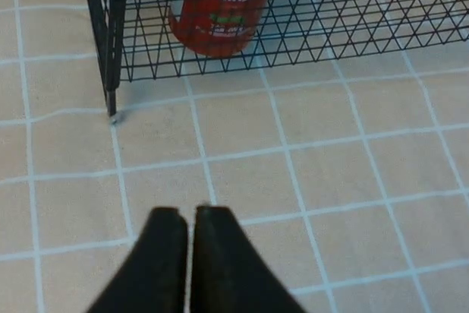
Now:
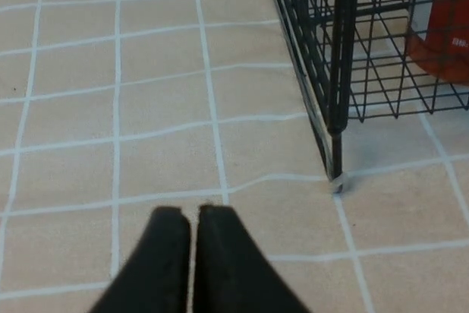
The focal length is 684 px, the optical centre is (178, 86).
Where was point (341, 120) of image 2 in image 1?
[115, 82]
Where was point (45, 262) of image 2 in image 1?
out of view
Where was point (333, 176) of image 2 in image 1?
[110, 113]
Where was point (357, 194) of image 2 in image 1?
[127, 124]
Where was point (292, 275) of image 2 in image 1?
[75, 187]
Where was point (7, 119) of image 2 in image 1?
out of view
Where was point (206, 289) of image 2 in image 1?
on the gripper
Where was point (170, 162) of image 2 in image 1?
out of view
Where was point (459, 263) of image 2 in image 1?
[189, 177]
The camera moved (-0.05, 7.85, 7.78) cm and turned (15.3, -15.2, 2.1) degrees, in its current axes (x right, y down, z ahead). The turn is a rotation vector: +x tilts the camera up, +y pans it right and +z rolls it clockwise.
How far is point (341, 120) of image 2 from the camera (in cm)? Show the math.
Same point in image 1: (115, 82)
Lens distortion: small
With the camera's turn undone = (115, 82) rotated by (-15.3, 15.2, -2.1) degrees = (303, 270)
Parallax in y = 270 - 120 = 150 px
Pixels from centre = 270 - 86 = 184 px
Depth = (focal length * move down - pixels from centre * move ahead) / parallax = (684 * 7.85 - 184 * 7.78) / 150 = (5369.4 - 1431.52) / 150 = 3937.88 / 150 = 26.3 cm
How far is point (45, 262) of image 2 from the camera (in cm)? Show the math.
Same point in image 1: out of view, so can't triangulate
Depth by eye ~ 28.3 cm
